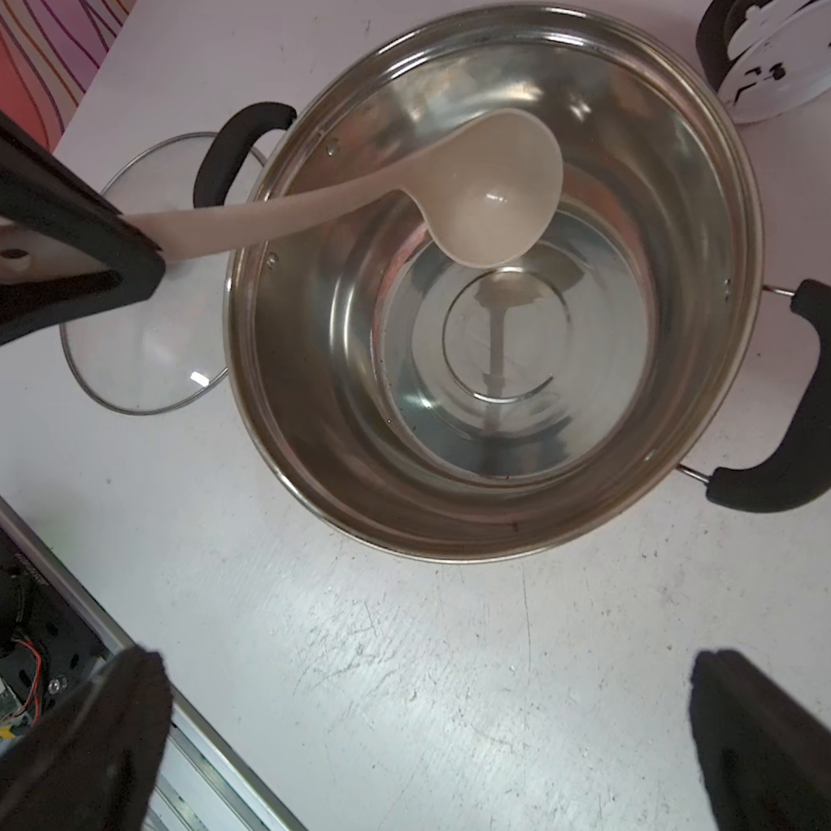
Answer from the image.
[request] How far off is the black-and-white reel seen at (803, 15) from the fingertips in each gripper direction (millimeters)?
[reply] right by 175, up by 114, forward by 248
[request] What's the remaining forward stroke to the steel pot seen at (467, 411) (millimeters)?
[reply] 259
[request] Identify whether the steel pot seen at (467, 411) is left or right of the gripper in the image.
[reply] right
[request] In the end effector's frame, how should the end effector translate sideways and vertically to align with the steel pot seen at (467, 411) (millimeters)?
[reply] right by 17, down by 100
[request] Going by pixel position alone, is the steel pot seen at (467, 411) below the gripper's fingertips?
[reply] no
